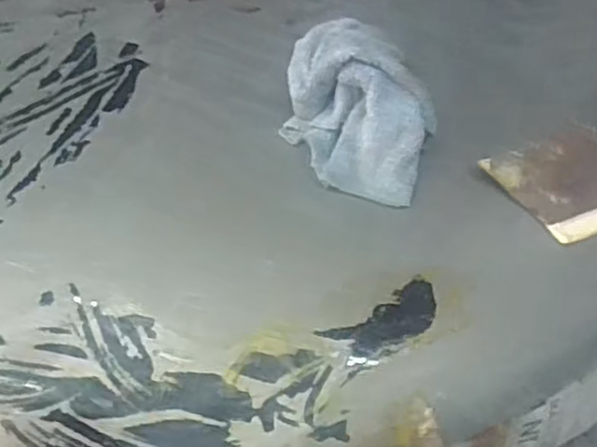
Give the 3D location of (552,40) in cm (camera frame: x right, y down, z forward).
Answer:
(29.8, -21.5, 82.2)

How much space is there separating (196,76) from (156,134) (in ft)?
0.309

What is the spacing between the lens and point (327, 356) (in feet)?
1.731

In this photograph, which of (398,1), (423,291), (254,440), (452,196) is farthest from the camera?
(398,1)

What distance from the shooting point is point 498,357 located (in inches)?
21.92

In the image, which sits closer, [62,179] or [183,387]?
[183,387]

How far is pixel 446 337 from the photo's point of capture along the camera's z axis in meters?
0.554

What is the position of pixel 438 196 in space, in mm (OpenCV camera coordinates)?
(125, -24, 623)

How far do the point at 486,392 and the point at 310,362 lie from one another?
0.465 ft

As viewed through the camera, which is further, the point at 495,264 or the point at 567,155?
the point at 567,155

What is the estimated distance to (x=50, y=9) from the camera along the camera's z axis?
2.621ft

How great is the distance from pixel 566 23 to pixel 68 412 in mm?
708

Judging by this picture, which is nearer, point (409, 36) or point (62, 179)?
point (62, 179)

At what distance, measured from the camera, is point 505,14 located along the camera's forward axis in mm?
867

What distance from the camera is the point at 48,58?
72.9 cm

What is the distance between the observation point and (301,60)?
2.177 ft

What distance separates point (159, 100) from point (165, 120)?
3.2 cm

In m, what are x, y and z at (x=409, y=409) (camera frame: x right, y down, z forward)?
(0.077, 0.129, 0.488)

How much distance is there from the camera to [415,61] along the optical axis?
0.759 metres

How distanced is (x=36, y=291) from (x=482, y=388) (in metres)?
0.353

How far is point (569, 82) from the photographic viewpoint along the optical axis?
0.766m

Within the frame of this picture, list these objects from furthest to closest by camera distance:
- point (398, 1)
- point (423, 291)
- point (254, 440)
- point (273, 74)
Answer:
1. point (398, 1)
2. point (273, 74)
3. point (423, 291)
4. point (254, 440)

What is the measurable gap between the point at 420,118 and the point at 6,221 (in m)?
0.364
